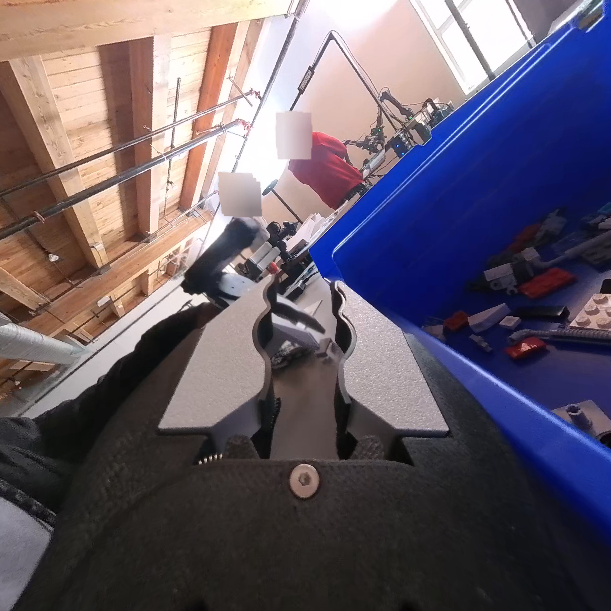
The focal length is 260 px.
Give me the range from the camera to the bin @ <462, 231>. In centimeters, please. 21.2 centimeters
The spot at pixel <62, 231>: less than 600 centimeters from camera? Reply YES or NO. YES
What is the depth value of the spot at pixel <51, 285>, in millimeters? 4770 millimeters
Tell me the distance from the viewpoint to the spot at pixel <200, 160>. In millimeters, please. 4950 millimeters
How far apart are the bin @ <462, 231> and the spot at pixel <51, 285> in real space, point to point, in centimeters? 666.9 centimeters
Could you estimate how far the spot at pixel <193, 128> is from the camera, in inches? 174.5 inches
